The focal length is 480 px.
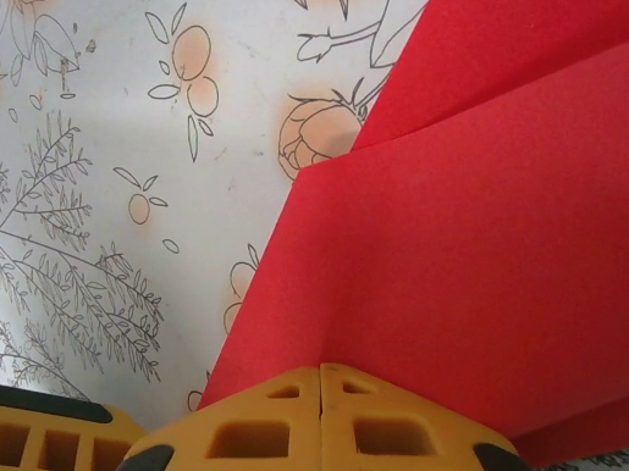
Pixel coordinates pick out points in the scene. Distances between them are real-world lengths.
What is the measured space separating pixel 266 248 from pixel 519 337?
47 millimetres

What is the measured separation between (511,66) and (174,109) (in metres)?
0.075

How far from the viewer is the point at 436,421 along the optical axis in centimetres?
7.1

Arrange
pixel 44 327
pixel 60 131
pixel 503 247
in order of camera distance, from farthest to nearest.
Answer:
pixel 44 327 → pixel 60 131 → pixel 503 247

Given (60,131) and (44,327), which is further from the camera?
(44,327)

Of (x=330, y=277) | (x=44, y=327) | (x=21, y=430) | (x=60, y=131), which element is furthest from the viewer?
(x=44, y=327)

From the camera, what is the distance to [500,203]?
6.4 cm

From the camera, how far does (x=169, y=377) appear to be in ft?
0.416

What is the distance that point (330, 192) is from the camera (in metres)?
0.083

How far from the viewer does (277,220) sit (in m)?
0.090

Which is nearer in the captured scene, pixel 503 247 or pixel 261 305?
pixel 503 247

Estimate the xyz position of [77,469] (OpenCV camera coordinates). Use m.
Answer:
(-0.052, 0.051, 0.107)

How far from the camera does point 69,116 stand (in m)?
0.136

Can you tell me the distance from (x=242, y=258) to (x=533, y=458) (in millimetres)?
65

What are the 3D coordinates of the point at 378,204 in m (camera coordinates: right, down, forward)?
(0.010, -0.005, 0.077)

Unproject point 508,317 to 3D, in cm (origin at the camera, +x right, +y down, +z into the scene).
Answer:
(2.7, 1.1, 6.6)

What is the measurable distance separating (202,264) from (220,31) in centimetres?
5.2

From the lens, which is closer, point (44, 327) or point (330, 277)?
point (330, 277)

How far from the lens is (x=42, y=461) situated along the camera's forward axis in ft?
0.353

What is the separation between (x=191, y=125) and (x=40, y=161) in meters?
0.071

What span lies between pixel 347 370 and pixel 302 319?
0.49 inches

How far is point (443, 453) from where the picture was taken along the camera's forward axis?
0.208 ft

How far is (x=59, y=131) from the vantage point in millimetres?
140
